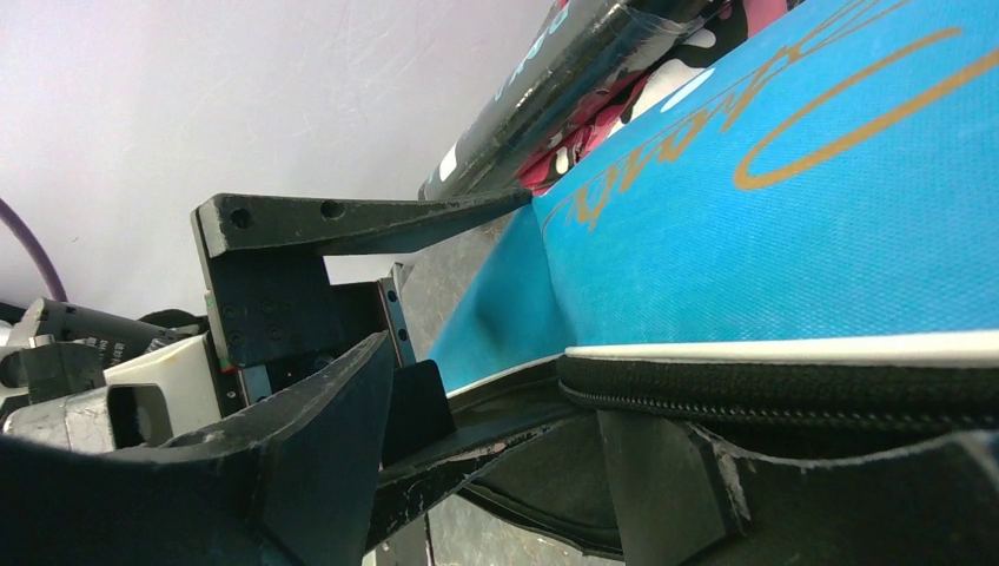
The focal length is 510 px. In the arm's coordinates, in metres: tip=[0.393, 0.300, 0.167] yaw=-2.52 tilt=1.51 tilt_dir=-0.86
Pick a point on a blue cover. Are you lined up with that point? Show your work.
Blue cover: pixel (854, 248)
Going straight down, the gripper lands at: (538, 356)
Gap right in the image ≈ 0.090 m
Gap up in the image ≈ -0.014 m, after correcting for the viewing angle (in raw pixels, the point is above the landing spot)
Image right, in the arm's axes = (cos(yaw), sin(yaw)) = (cos(-2.52), sin(-2.52)) = (-0.813, -0.582)
Image up, in the arm's axes = (-sin(yaw), cos(yaw)) = (0.582, -0.813)
Move = gap right × image right + gap up × image up = 0.090 × (-0.813, -0.582) + (-0.014) × (0.582, -0.813) = (-0.081, -0.041) m
New position = tip + move = (0.393, 0.300) + (-0.081, -0.041) = (0.312, 0.259) m
Length of the move = √((-0.081)² + (-0.041)²) = 0.091 m
Lined up (within 0.02 m)? 0.091 ≥ 0.02, so no
